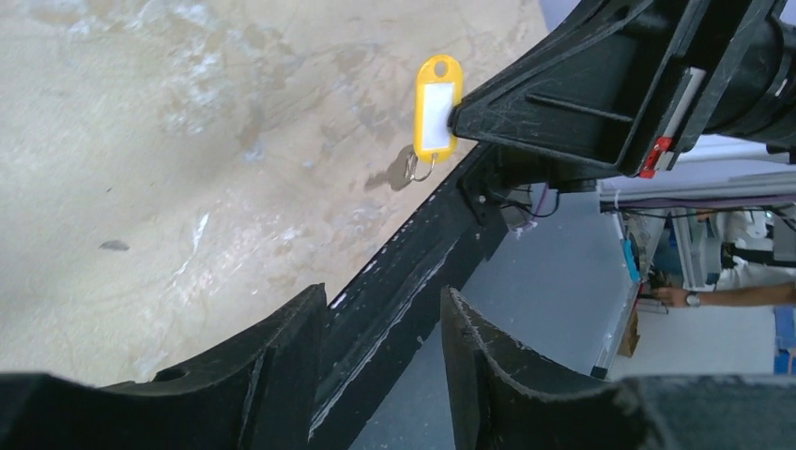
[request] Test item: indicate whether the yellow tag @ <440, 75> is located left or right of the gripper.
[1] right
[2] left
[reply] 1
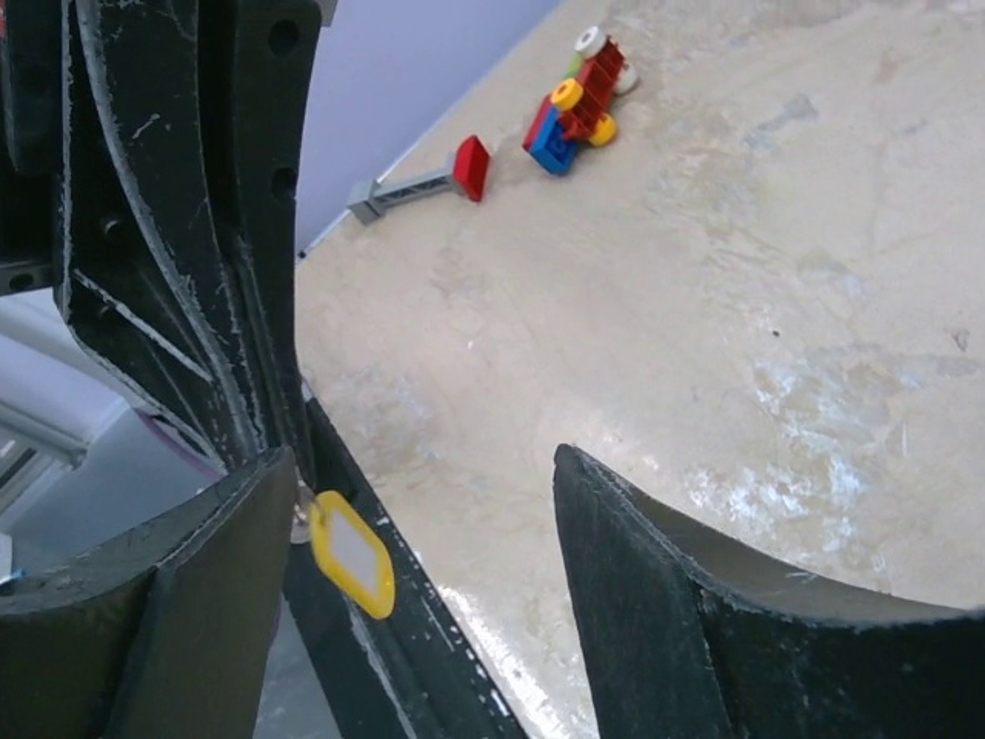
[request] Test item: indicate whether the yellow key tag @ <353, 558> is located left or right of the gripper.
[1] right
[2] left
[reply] 2
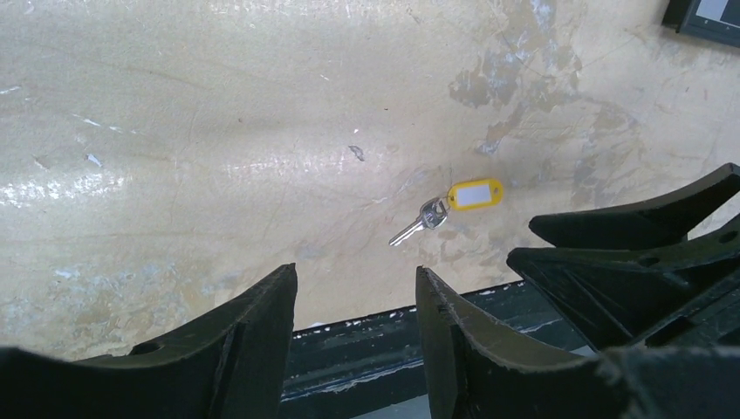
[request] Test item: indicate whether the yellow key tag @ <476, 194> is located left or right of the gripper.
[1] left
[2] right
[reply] 2
